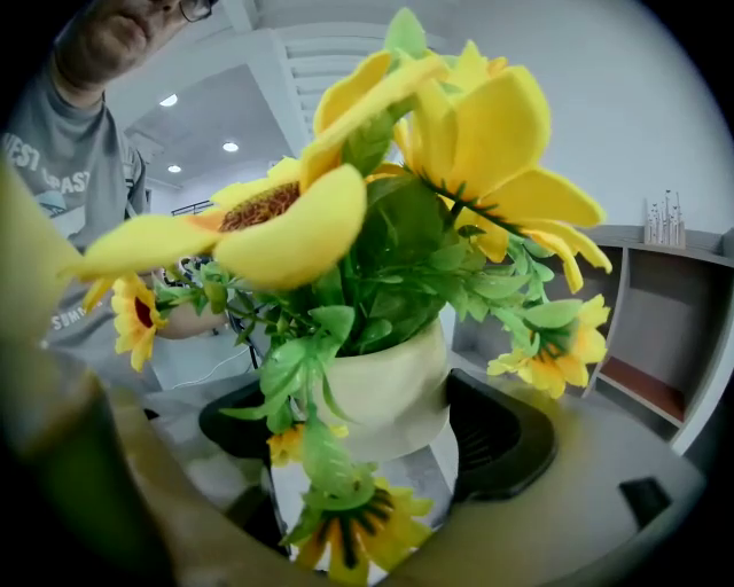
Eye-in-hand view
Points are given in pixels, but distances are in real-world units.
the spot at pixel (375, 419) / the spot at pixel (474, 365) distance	703 mm
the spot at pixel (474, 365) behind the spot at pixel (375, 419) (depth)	517 mm
